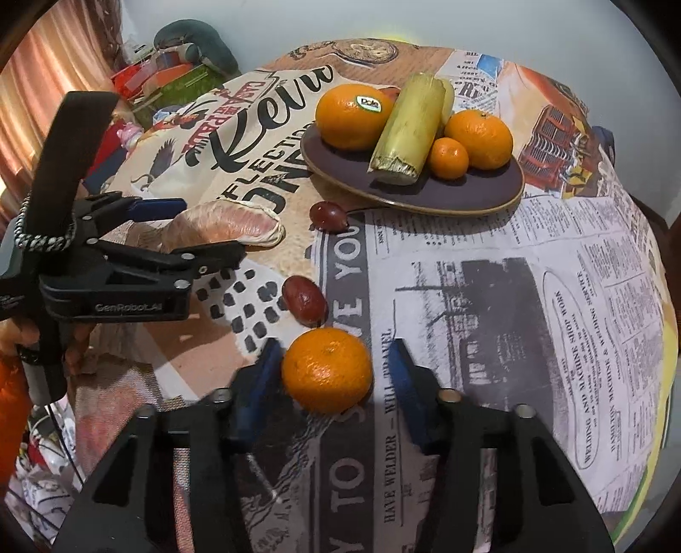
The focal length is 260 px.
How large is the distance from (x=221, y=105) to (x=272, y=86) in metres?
0.093

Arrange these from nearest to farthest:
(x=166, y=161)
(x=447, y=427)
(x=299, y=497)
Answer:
1. (x=447, y=427)
2. (x=299, y=497)
3. (x=166, y=161)

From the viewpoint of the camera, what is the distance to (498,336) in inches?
4.76

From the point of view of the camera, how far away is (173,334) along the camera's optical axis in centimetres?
14.0

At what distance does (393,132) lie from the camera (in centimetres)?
15.1

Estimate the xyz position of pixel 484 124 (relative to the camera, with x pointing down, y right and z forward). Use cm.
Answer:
(-12.7, 12.2, 15.8)

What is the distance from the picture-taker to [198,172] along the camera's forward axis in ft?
0.780

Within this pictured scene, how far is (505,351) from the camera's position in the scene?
116 mm

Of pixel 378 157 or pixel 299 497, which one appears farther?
pixel 378 157

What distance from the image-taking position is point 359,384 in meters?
0.097

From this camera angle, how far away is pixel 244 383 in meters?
0.081

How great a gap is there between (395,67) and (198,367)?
504mm

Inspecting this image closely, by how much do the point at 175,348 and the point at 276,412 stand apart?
74 mm

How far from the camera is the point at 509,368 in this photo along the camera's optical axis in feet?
0.363

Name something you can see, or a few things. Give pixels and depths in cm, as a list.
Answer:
- brown oval plate (502, 199): 14.9 cm

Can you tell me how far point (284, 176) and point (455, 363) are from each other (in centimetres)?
19.1

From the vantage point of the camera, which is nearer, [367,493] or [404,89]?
[367,493]

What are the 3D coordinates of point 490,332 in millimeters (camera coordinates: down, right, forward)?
(28, 85, 123)
